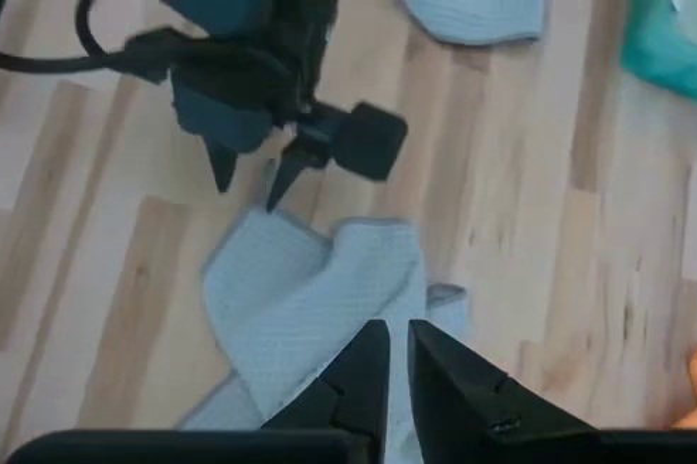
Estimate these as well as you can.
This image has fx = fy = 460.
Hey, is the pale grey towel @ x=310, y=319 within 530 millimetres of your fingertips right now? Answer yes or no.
yes

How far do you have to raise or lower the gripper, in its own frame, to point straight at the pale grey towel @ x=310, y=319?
121 millimetres down

